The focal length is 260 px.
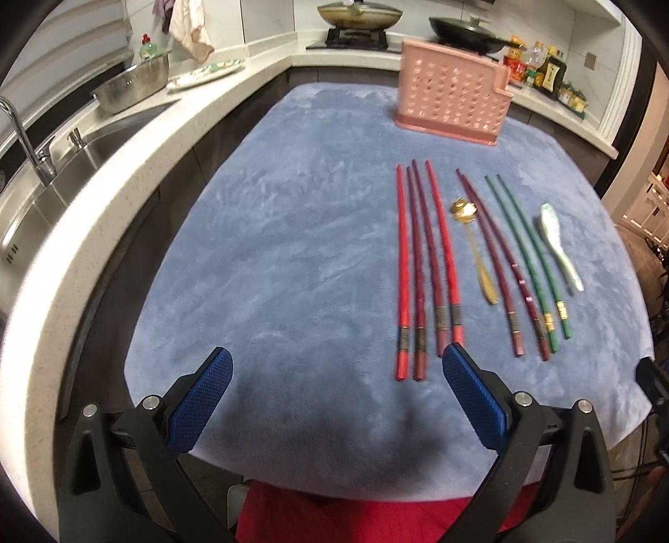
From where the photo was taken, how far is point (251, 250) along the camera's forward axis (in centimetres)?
22.5

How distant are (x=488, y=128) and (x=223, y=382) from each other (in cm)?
47.0

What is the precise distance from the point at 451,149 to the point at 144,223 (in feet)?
1.395

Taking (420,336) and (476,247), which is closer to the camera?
(420,336)

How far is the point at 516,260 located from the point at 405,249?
0.126 meters

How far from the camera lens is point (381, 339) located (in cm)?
18.1

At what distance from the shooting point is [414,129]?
1.142 ft

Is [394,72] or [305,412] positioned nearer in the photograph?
[305,412]

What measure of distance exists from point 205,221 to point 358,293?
17.8 centimetres

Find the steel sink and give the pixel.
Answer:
(78, 174)

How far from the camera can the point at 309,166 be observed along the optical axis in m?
0.292

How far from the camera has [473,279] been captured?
20.7 cm

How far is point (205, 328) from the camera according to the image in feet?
0.606

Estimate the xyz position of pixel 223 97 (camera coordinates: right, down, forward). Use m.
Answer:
(-0.186, -0.290, 0.327)

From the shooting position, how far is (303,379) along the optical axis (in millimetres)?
166

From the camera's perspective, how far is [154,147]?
0.229 m

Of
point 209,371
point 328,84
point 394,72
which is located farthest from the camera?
point 394,72

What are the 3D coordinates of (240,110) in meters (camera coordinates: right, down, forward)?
(-0.187, -0.317, 0.413)
